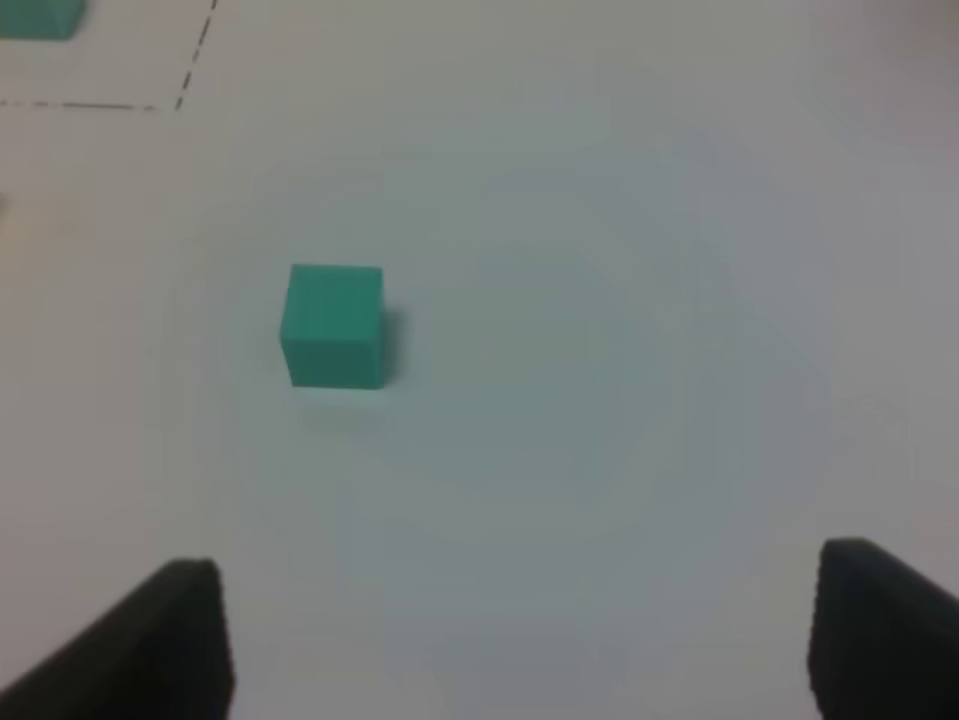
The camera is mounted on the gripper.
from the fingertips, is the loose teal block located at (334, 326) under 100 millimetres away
Nope

